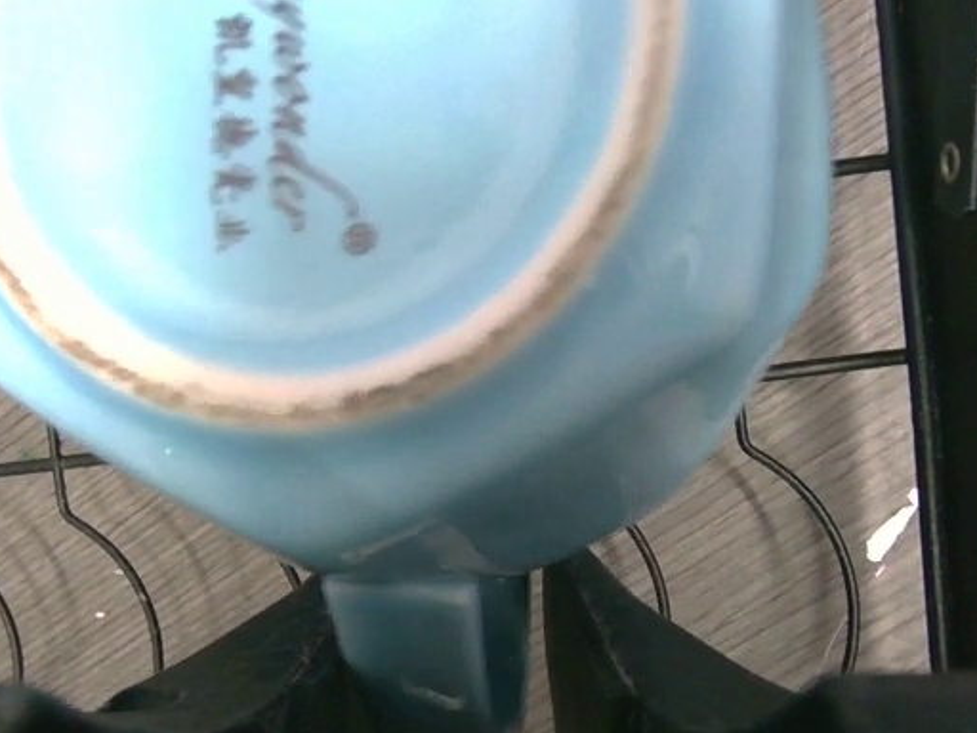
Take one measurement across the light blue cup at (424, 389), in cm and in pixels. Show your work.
Real size ≈ 6.2 cm
Edges: (4, 389), (747, 389)
Apparent size = 747 − 4 = 743 px
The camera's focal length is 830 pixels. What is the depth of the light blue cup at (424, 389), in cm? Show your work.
Distance = focal length × real size / apparent size = 830 × 6.2 / 743 = 6.9 cm
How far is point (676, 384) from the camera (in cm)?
6.7
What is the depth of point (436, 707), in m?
0.098
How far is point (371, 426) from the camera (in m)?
0.064
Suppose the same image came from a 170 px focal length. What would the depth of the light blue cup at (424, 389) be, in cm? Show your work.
Distance = focal length × real size / apparent size = 170 × 6.2 / 743 = 1.4 cm
